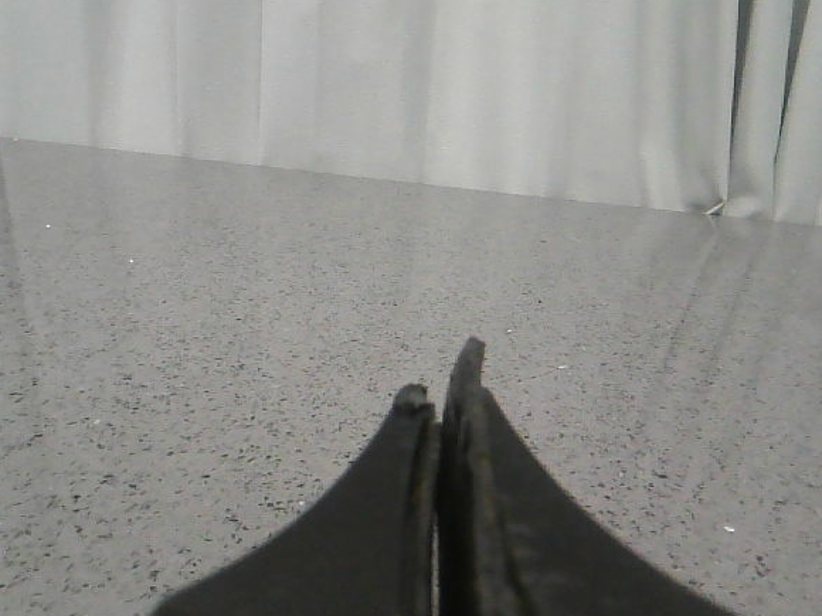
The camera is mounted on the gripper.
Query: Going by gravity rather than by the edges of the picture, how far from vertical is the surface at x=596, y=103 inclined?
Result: approx. 4°
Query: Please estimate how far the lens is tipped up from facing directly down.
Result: approx. 68°
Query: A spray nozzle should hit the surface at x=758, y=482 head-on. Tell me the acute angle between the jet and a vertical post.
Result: approx. 0°
